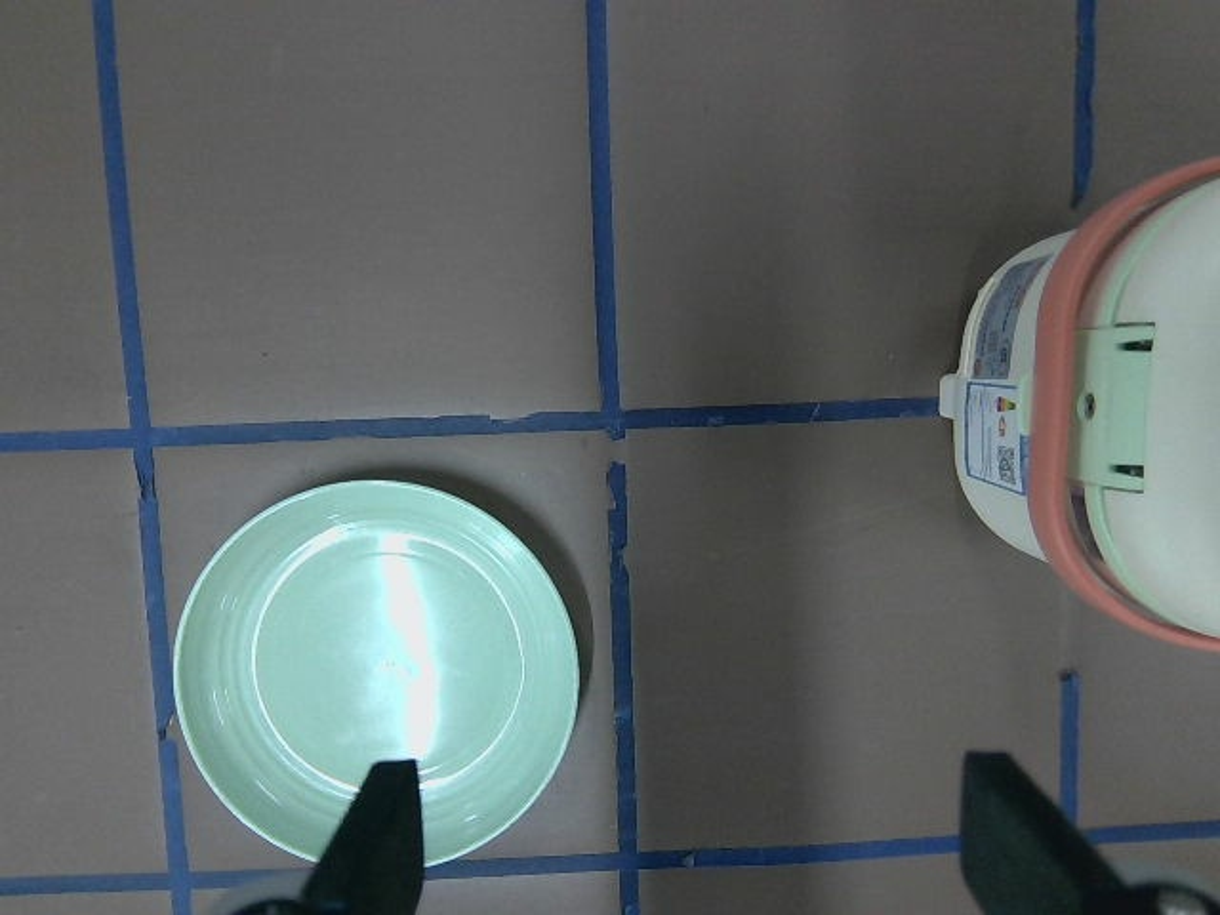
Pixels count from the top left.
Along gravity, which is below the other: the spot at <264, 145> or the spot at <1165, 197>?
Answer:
spot at <264, 145>
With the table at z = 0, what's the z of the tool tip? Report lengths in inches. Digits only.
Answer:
12
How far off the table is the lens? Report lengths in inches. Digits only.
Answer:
18
